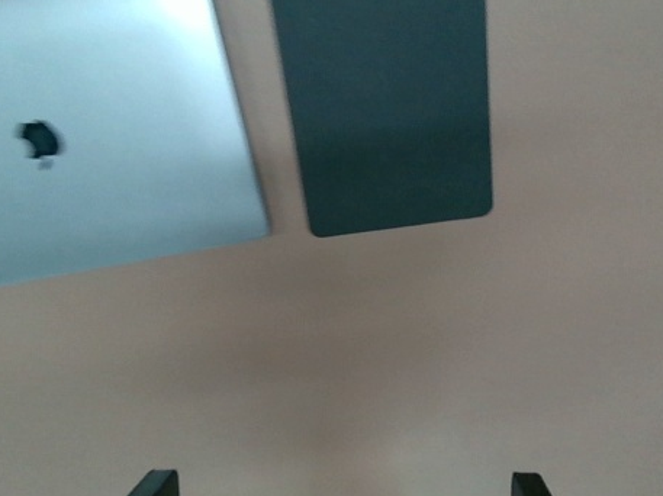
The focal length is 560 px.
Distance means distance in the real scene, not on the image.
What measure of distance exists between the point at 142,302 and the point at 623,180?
44.3 centimetres

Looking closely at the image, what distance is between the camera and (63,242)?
19.30 inches

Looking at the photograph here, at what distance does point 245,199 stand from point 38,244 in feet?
0.587

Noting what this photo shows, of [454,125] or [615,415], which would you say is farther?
[615,415]

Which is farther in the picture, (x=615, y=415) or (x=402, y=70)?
(x=615, y=415)

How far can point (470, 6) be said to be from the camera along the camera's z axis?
0.429m

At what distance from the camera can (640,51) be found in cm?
44.0

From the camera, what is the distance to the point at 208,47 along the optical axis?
0.431 meters

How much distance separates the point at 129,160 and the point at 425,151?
0.781ft

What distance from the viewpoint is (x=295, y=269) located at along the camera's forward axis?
0.509 meters

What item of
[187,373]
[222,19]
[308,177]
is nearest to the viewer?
[222,19]

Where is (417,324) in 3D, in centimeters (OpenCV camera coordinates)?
(8.2, 7.3, 53.1)

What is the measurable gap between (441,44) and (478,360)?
0.298 m

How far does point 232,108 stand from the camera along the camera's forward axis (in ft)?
1.468

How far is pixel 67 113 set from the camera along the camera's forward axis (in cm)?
44.9

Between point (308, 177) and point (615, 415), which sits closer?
point (308, 177)

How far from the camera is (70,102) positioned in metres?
0.445

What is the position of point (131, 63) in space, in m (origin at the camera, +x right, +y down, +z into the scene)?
(-0.147, -0.136, 0.435)

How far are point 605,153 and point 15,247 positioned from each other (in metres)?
0.508

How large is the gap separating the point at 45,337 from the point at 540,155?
473 millimetres

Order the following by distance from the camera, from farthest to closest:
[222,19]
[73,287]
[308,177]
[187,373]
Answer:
[187,373], [73,287], [308,177], [222,19]

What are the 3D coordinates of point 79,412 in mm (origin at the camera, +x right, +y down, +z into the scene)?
(-247, 162, 566)

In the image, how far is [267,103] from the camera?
45.7 cm
